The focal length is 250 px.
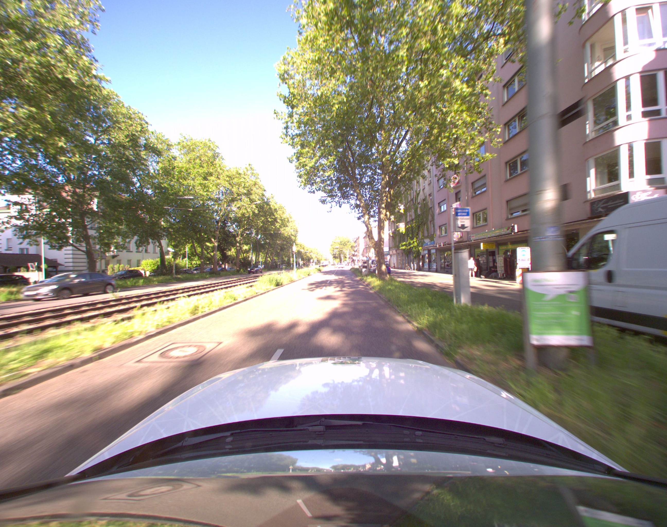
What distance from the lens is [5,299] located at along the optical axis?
13.8 metres

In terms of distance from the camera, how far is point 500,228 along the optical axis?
19.4 m

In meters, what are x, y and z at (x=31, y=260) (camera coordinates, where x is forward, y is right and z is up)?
(33.92, -41.65, 0.23)

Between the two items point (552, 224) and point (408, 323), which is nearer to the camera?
point (552, 224)

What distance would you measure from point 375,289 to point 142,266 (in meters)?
54.6

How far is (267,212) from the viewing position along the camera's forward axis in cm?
4532

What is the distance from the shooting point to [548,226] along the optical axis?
3.06m

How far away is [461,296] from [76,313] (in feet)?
47.9

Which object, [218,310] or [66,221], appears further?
[66,221]

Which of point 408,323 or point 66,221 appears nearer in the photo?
point 408,323

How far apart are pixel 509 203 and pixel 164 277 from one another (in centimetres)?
3735

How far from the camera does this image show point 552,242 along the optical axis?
9.95 feet

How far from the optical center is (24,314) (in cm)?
930

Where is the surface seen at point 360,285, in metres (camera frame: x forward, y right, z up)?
(17.36, 1.57, -1.60)

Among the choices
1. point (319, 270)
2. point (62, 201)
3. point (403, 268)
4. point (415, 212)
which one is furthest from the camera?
point (403, 268)

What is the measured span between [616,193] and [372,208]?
1375 centimetres

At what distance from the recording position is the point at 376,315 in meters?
7.42

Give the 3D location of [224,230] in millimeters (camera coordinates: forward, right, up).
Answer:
(55603, -25376, 6995)

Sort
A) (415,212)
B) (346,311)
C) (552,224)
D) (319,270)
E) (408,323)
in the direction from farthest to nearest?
(319,270) → (415,212) → (346,311) → (408,323) → (552,224)

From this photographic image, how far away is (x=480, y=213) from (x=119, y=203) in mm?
33996

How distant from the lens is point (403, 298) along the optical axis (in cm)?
834

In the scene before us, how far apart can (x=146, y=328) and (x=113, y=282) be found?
16061 millimetres

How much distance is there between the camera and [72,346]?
4.35m
